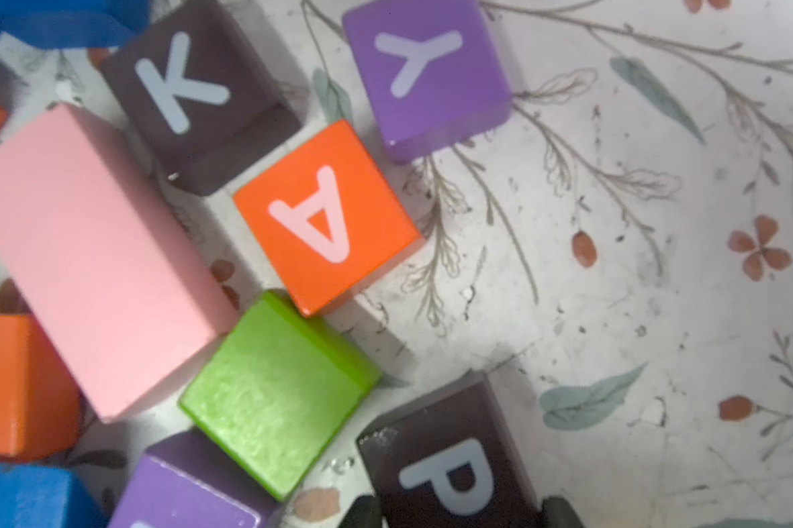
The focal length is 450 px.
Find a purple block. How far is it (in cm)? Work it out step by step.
Position in the image: (424, 49)
Opposite edges: (366, 89), (492, 43)
Apparent span = √((492 − 366)² + (89 − 43)²) = 134 px
Real span ≈ 2.9 cm
Distance from the camera = focal length × real span ÷ apparent span = 450 × 2.9 ÷ 134 = 9.7 cm
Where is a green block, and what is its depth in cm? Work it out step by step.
Position in the image: (285, 382)
Opposite edges: (219, 347), (333, 435)
Apparent span = √((333 − 219)² + (435 − 347)²) = 144 px
Real span ≈ 2.9 cm
Distance from the camera = focal length × real span ÷ apparent span = 450 × 2.9 ÷ 144 = 9.1 cm
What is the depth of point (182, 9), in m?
0.099
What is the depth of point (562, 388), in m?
0.108
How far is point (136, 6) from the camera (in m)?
0.110
